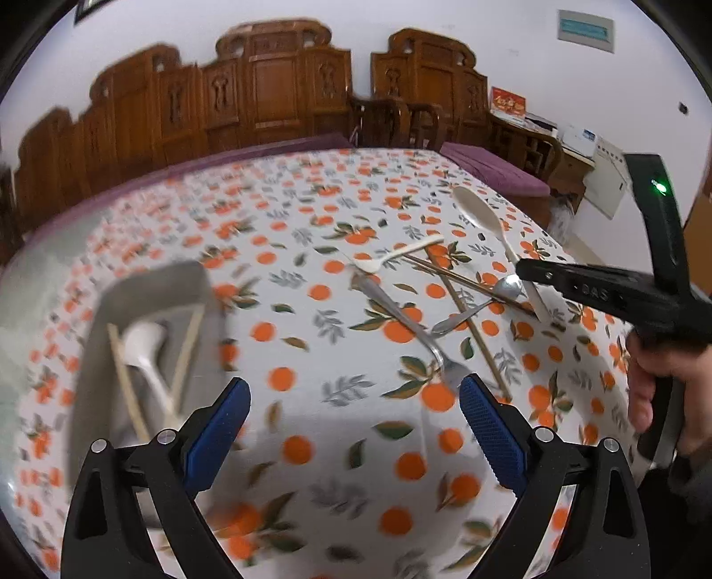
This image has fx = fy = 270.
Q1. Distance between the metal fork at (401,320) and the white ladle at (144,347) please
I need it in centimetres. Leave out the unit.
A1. 22.9

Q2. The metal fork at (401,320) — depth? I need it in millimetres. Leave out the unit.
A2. 240

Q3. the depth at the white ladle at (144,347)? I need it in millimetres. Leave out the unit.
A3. 179

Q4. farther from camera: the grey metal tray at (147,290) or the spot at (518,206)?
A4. spot at (518,206)

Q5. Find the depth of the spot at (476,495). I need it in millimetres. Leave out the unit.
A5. 139

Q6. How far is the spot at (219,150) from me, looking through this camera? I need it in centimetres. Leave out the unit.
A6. 95.8

